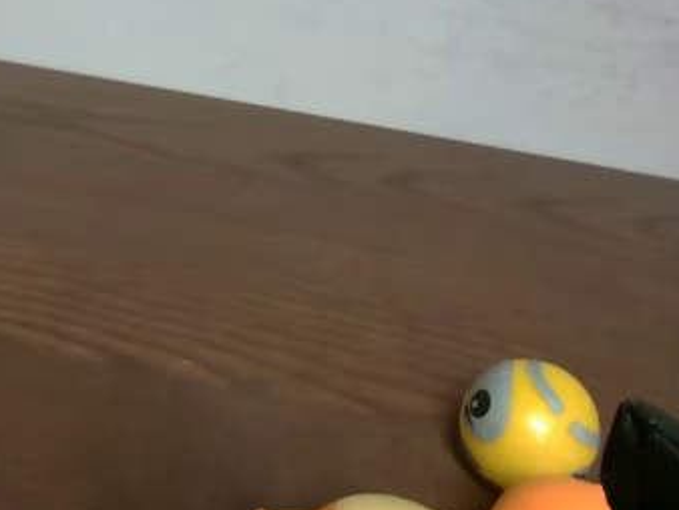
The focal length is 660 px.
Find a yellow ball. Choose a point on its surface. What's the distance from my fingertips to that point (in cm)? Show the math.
Where the fingertips would meet: at (278, 437), depth ≈ 9.5 cm
Yellow ball: at (527, 416), depth ≈ 26.5 cm
Ahead = object depth - fingertip depth = 26.5 - 9.5 = 17.0 cm
Right of the fingertips ≈ 10.0 cm
Down from the fingertips ≈ 5.2 cm
Total distance = sqrt(ahead^2 + right^2 + down^2) = sqrt(17.0^2 + 10.0^2 + 5.2^2) = 20.4 cm
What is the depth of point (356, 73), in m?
0.596
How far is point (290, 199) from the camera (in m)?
0.489
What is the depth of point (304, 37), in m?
0.585
